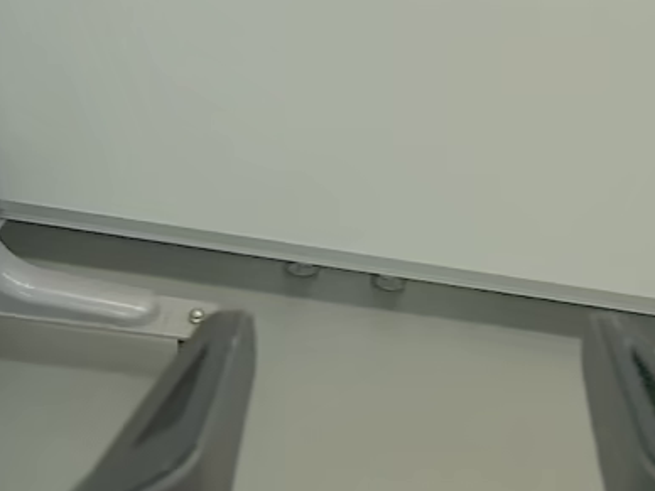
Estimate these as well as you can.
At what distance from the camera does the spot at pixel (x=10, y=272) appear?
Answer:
655mm
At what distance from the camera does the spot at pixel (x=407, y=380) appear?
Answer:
760mm
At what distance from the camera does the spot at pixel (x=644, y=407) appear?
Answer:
85mm
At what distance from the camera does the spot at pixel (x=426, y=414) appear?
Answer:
727mm
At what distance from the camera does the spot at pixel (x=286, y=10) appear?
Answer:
646mm
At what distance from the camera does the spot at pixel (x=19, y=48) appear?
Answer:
679mm
